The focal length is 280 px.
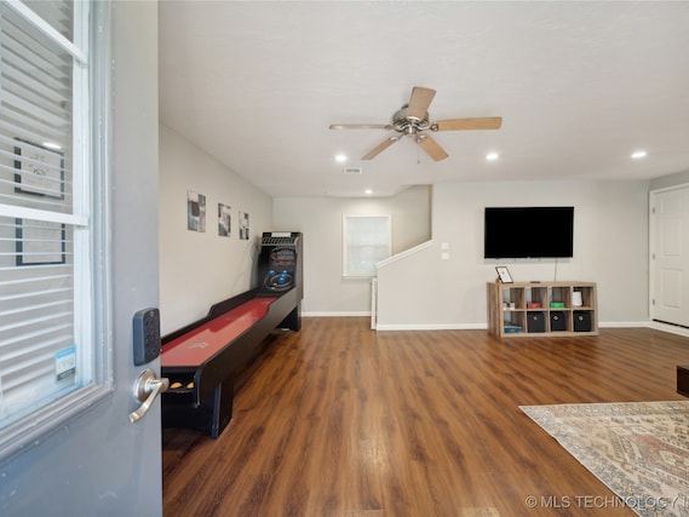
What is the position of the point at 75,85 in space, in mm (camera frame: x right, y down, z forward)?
(-573, -371, 631)

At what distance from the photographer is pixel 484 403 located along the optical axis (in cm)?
231

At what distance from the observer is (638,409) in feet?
6.97

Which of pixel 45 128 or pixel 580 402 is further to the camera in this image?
pixel 580 402

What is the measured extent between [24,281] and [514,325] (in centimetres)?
519

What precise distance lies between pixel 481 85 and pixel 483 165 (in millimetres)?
1941

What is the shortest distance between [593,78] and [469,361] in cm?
286

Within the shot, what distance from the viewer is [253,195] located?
15.5 ft

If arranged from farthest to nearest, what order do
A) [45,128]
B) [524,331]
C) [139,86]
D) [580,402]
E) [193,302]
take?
[524,331], [193,302], [580,402], [139,86], [45,128]

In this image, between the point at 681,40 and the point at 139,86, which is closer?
the point at 139,86

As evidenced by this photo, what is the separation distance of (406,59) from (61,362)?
6.69 feet

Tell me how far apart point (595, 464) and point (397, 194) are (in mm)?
4858

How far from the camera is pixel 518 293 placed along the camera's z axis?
427 centimetres

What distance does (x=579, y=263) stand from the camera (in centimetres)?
441

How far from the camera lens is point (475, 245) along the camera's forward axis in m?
4.54

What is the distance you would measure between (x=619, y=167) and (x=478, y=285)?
8.23ft

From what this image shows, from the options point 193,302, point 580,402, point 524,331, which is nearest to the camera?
point 580,402

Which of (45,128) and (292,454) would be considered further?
(292,454)

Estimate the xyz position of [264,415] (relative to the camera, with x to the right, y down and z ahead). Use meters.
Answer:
(-0.62, 1.25, 2.24)

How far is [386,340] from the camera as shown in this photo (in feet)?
13.5

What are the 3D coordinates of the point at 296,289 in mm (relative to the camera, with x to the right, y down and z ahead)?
(-787, 532, 4711)

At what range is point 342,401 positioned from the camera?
7.94 ft

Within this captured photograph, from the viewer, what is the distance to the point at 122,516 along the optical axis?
744 millimetres
